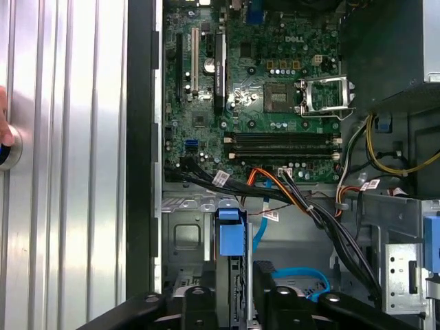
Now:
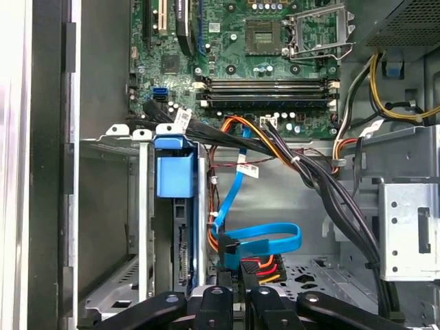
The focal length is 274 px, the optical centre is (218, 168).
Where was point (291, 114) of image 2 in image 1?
[303, 164]
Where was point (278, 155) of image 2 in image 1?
[296, 204]
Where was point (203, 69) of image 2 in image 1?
[228, 123]
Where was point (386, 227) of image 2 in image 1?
[386, 275]
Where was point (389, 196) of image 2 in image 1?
[389, 253]
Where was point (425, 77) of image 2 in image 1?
[408, 133]
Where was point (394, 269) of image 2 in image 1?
[392, 306]
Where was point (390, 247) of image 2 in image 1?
[389, 290]
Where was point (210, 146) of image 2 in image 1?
[240, 197]
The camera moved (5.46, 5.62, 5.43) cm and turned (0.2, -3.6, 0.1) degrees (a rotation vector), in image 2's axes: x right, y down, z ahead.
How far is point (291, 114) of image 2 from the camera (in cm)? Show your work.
Same point in image 1: (303, 164)
Lens distortion: small
Without the rotation = (303, 164) rotated by (-0.2, 3.6, -0.1) degrees = (322, 165)
Disparity in y = 165 - 114 = 51 px
Pixels from centre = 165 - 168 = -3 px
Depth = (focal length * move down - pixels from centre * move ahead) / disparity = (274 * 5.62 - (-3) * 5.43) / 51 = (1539.88 - (-16.29)) / 51 = 1556.17 / 51 = 30.5 cm
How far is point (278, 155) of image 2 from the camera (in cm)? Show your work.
Same point in image 1: (296, 204)
Lens distortion: small
Without the rotation = (296, 204) rotated by (-0.2, 3.6, -0.1) degrees = (315, 206)
Disparity in y = 206 - 155 = 51 px
Pixels from centre = 206 - 168 = 38 px
Depth = (focal length * move down - pixels from centre * move ahead) / disparity = (274 * 5.62 - 38 * 5.43) / 51 = (1539.88 - 206.34) / 51 = 1333.54 / 51 = 26.1 cm
